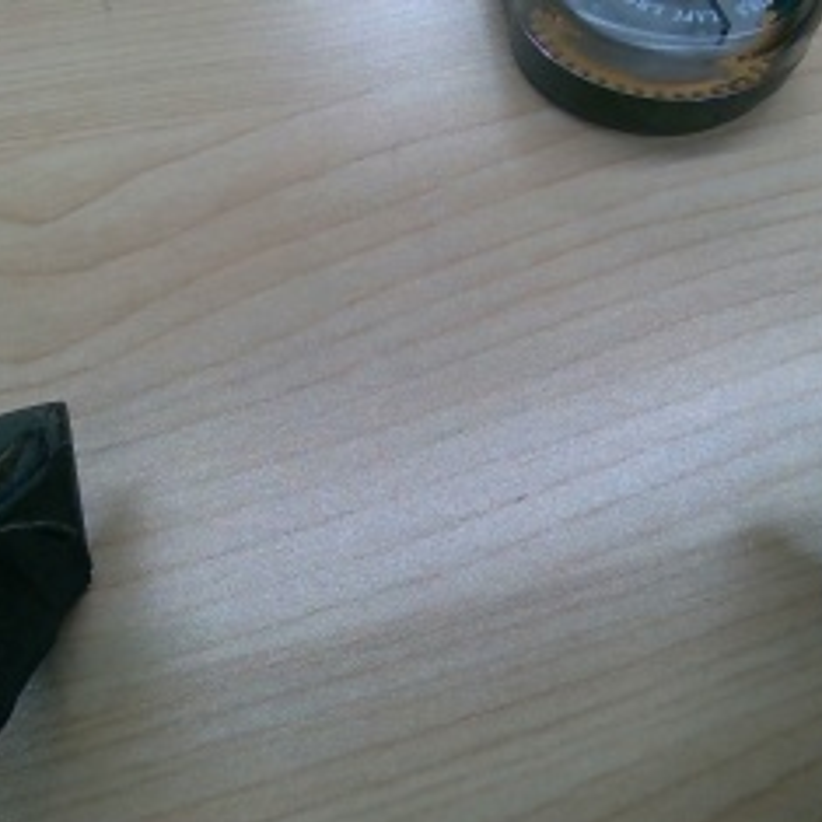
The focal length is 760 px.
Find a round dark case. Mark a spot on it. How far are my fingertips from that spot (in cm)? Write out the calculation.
Where the fingertips would meet: at (445, 433), depth ≈ 11.2 cm
Round dark case: at (659, 61), depth ≈ 11.7 cm
Ahead = object depth − fingertip depth = 11.7 − 11.2 = 0.5 cm
Right of the fingertips ≈ 3.4 cm
Down from the fingertips ≈ -5.7 cm
Straight-line distance = √(ahead² + right² + down²) = √(0.5² + 3.4² + (-5.7)²) = 6.7 cm
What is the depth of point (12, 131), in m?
0.127
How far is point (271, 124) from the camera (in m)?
0.127
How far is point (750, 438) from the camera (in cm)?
10.3
